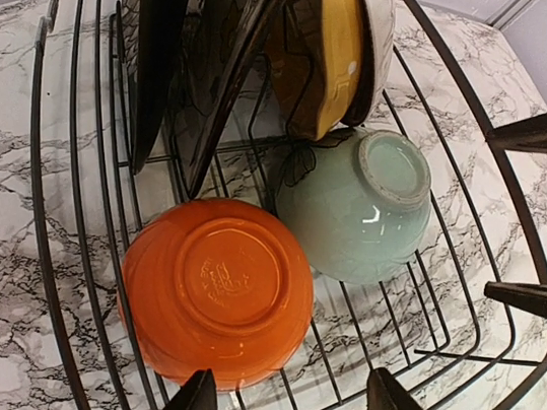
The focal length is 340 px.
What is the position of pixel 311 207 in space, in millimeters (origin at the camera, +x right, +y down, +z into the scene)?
(22, 1, 201)

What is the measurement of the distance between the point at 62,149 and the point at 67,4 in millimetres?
174

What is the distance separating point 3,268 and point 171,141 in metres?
0.153

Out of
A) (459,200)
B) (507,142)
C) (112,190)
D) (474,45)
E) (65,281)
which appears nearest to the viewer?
(507,142)

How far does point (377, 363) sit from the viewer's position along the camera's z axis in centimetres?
23.4

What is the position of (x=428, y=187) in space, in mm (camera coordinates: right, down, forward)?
(98, -11, 201)

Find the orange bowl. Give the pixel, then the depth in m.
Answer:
[216,287], 0.151 m

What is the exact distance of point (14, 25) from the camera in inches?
9.34

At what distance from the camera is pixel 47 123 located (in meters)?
0.221

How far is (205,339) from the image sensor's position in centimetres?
14.6

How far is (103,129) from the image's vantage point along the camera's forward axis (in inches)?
9.20

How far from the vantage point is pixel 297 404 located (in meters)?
0.208

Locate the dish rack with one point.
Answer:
(39, 160)

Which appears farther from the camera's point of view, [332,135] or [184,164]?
[184,164]

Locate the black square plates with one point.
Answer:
(160, 49)

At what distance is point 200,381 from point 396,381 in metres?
0.053

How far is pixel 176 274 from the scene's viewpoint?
0.149 meters

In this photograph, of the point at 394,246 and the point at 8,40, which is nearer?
the point at 394,246

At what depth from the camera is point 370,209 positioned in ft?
0.634

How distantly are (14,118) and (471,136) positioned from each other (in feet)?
1.558
